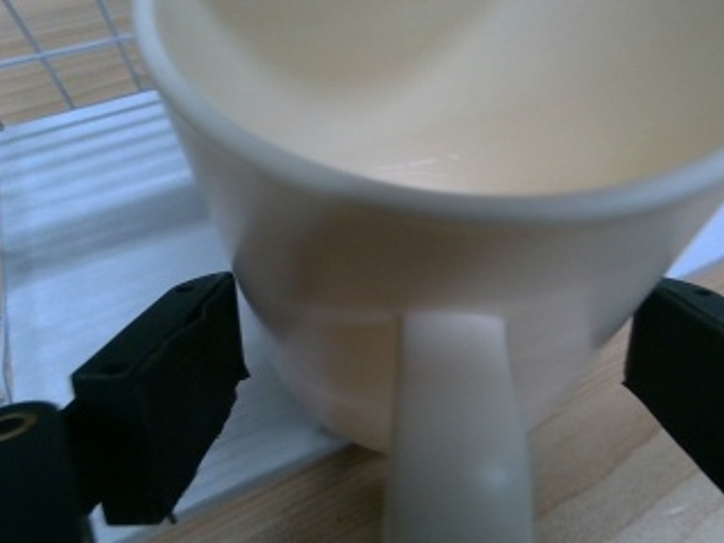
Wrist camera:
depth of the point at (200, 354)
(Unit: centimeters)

The depth is 7.8 centimeters.

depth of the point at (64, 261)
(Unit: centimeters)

The depth is 15.1 centimeters.

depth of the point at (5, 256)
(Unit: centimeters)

The depth is 15.3 centimeters.

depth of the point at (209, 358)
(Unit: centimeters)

The depth is 8.1 centimeters.

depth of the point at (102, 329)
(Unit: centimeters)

The depth is 13.9 centimeters.

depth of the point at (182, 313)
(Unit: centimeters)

The depth is 7.7 centimeters.

